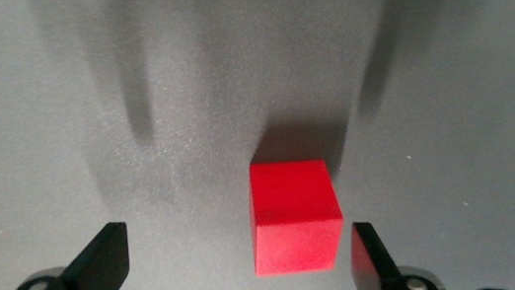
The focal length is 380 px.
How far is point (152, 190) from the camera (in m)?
0.18
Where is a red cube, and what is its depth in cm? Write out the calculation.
Position in the image: (295, 209)
Edges: (292, 162), (301, 272)
Size in pixels = √((301 − 292)² + (272 − 162)²) = 110 px
True size ≈ 4.7 cm
Distance = focal length × true size ÷ size in pixels = 380 × 4.7 ÷ 110 = 16.2 cm
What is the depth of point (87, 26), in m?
0.13
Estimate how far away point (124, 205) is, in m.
0.18
